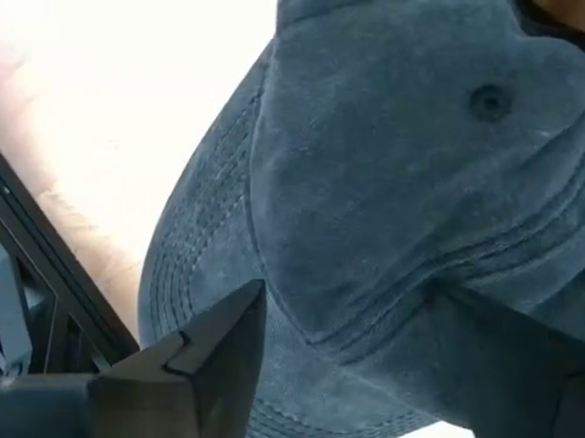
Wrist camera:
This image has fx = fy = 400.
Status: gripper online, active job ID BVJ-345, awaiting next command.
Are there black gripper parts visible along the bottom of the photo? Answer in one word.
Yes
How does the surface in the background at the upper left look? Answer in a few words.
Pale and brightly lit
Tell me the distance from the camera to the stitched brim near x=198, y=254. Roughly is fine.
roughly 12 cm
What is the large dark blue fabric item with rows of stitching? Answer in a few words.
A baseball cap
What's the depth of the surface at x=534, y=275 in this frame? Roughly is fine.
roughly 9 cm
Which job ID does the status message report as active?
The active job ID is BVJ-345.
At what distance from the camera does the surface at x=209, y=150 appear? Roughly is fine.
roughly 12 cm
